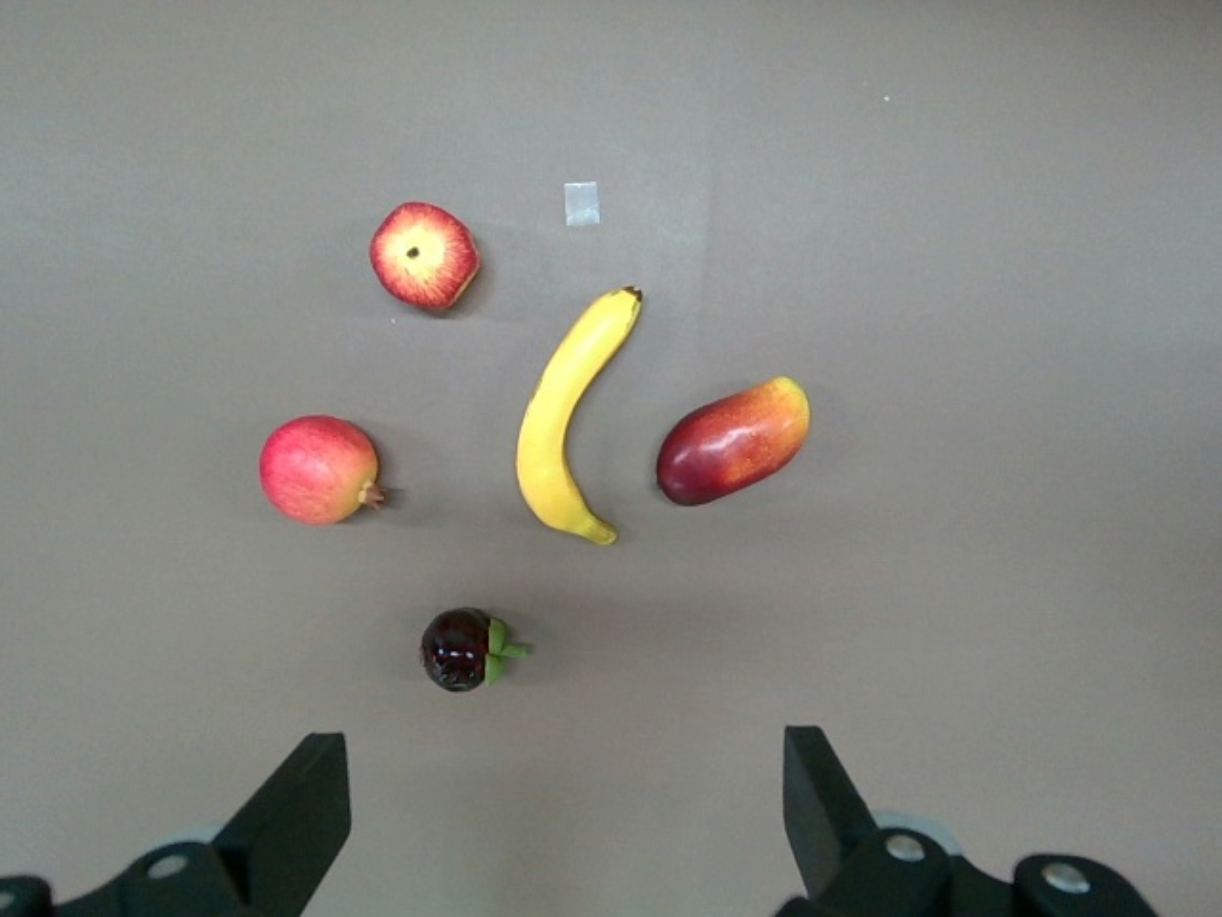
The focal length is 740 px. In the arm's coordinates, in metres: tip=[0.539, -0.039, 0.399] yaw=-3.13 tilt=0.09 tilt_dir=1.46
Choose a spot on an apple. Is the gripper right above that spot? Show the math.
Apple: pixel (422, 249)
Going straight down, the gripper lands at: (609, 455)
Offset right in the image ~ -0.117 m
Offset up in the image ~ 0.146 m
Image right, in the arm's axes = (cos(yaw), sin(yaw)) = (cos(-3.13), sin(-3.13)) = (-1.000, -0.012)
Image up, in the arm's axes = (-sin(yaw), cos(yaw)) = (0.012, -1.000)
Move = offset right * image right + offset up * image up = -0.117 * (-1.000, -0.012) + 0.146 * (0.012, -1.000) = (0.119, -0.145) m
Goal = tip + move = (0.539, -0.039) + (0.119, -0.145) = (0.658, -0.184) m
Length of the move = sqrt(0.119**2 + (-0.145)**2) = 0.188 m
Lined up (within 0.02 m)? 0.188 >= 0.02, so no
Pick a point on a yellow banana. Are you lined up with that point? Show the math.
Yellow banana: pixel (596, 335)
Going straight down, the gripper lands at: (609, 455)
Offset right in the image ~ -0.007 m
Offset up in the image ~ 0.089 m
Image right, in the arm's axes = (cos(yaw), sin(yaw)) = (cos(-3.13), sin(-3.13)) = (-1.000, -0.012)
Image up, in the arm's axes = (-sin(yaw), cos(yaw)) = (0.012, -1.000)
Move = offset right * image right + offset up * image up = -0.007 * (-1.000, -0.012) + 0.089 * (0.012, -1.000) = (0.008, -0.089) m
Goal = tip + move = (0.539, -0.039) + (0.008, -0.089) = (0.547, -0.128) m
Length of the move = sqrt(0.008**2 + (-0.089)**2) = 0.089 m
Lined up (within 0.02 m)? 0.089 >= 0.02, so no
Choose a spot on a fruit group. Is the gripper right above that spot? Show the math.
Fruit group: pixel (736, 440)
Going straight down, the gripper lands at: (609, 455)
Offset right in the image ~ 0.087 m
Offset up in the image ~ 0.018 m
Image right, in the arm's axes = (cos(yaw), sin(yaw)) = (cos(-3.13), sin(-3.13)) = (-1.000, -0.012)
Image up, in the arm's axes = (-sin(yaw), cos(yaw)) = (0.012, -1.000)
Move = offset right * image right + offset up * image up = 0.087 * (-1.000, -0.012) + 0.018 * (0.012, -1.000) = (-0.087, -0.019) m
Goal = tip + move = (0.539, -0.039) + (-0.087, -0.019) = (0.452, -0.058) m
Length of the move = sqrt((-0.087)**2 + (-0.019)**2) = 0.089 m
Lined up (within 0.02 m)? 0.089 >= 0.02, so no
